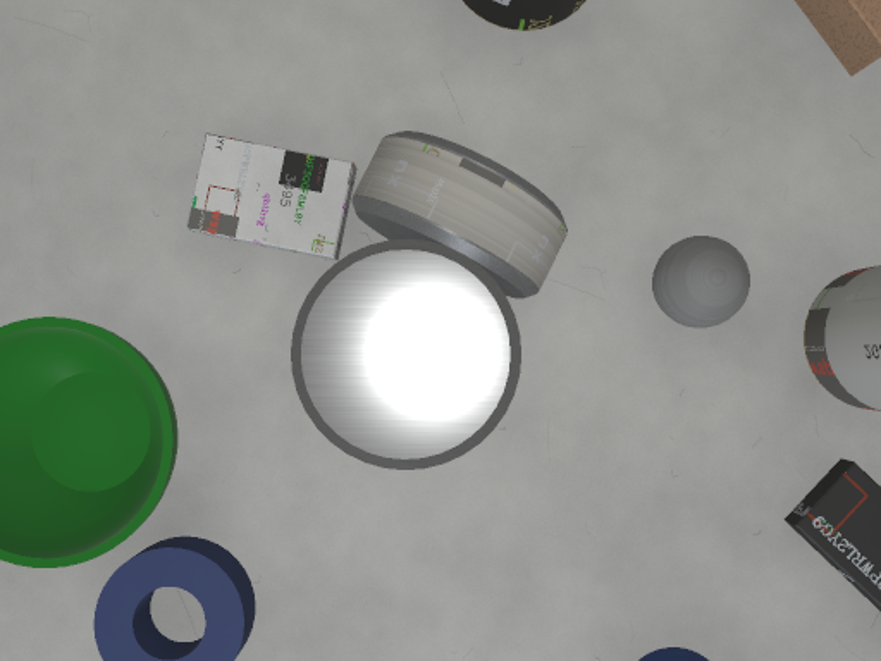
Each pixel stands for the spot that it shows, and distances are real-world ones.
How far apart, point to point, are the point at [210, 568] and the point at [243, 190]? about 16.9 centimetres
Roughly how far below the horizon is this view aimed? about 88 degrees
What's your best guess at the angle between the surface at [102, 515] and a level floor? about 53 degrees
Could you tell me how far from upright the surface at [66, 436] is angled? about 90 degrees
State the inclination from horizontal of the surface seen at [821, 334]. about 90 degrees
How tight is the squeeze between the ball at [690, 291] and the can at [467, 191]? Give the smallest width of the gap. about 4.7 centimetres
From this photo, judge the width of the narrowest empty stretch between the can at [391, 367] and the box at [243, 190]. about 2.0 centimetres
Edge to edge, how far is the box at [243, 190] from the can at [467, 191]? about 1.6 centimetres
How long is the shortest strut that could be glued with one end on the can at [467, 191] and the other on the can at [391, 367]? about 0.3 centimetres
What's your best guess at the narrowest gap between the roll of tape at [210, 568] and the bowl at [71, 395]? about 1.4 centimetres
